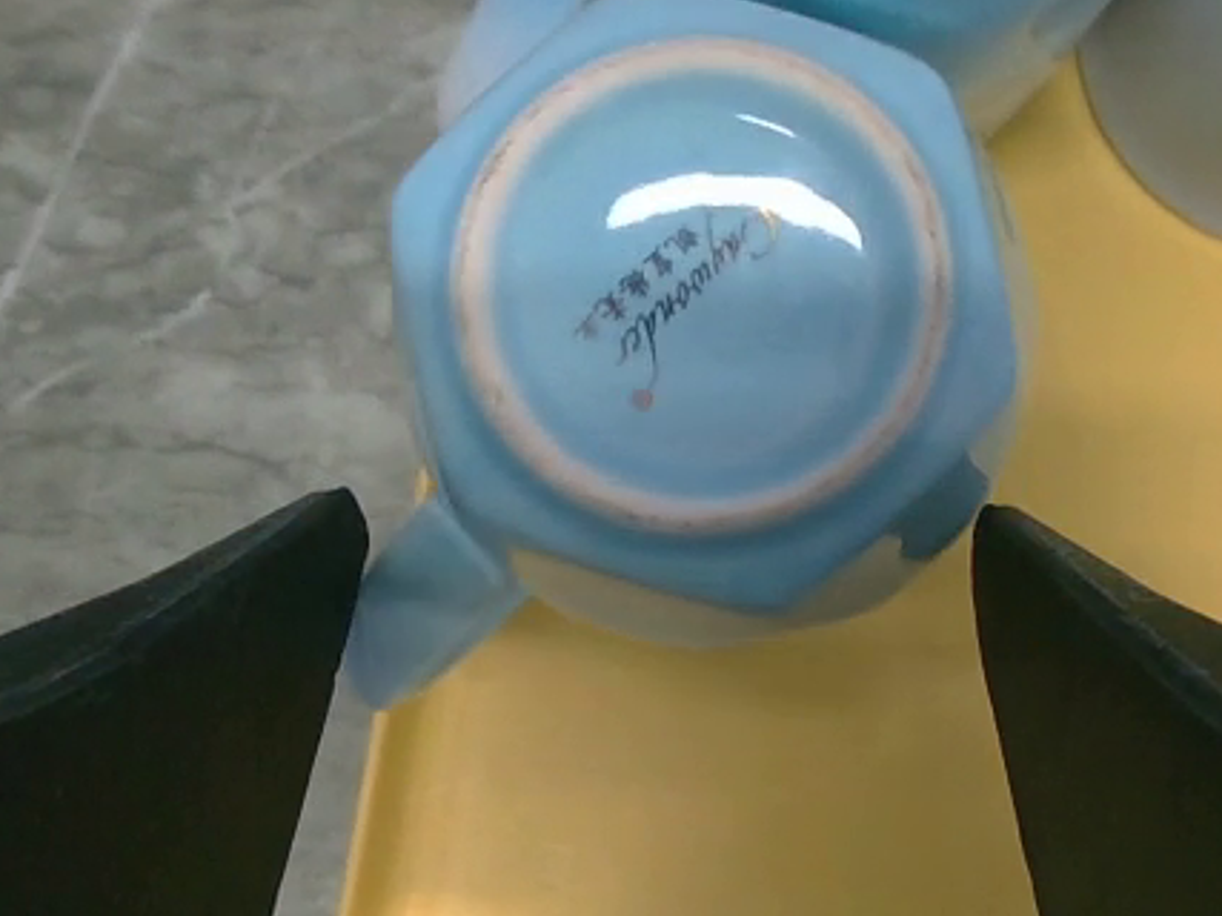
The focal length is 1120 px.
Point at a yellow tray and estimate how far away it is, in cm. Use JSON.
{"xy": [639, 863], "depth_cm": 21.0}
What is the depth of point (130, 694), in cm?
9.2
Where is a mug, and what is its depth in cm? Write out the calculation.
Location: (708, 261)
Edge pixels: (672, 643), (737, 2)
Apparent size = sqrt((737 - 672)^2 + (643 - 2)^2) = 644 px
True size ≈ 6.6 cm
Depth = focal length * true size / apparent size = 1120 * 6.6 / 644 = 11.5 cm
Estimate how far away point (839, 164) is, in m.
0.106
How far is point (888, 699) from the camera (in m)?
0.210
